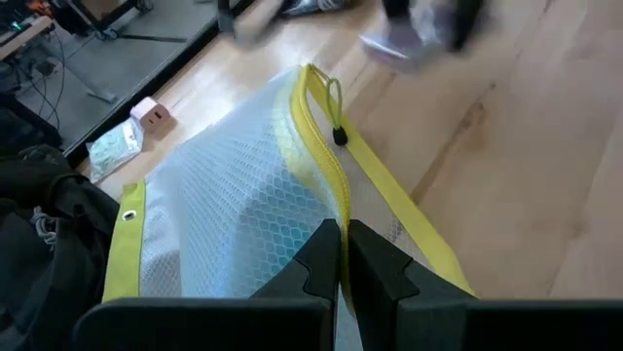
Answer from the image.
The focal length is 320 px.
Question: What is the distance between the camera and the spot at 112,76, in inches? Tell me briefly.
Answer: Close to 125.3 inches.

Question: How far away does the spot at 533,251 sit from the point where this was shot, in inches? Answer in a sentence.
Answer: The depth is 7.4 inches.

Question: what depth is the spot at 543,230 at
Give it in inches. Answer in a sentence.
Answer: The depth is 7.6 inches.

